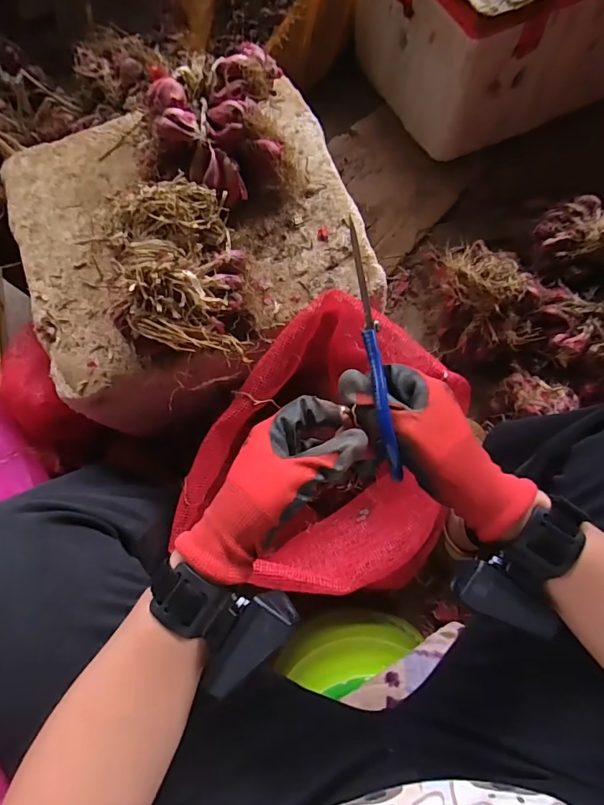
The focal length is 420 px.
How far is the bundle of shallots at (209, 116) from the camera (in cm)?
52.0
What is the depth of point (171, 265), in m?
0.426
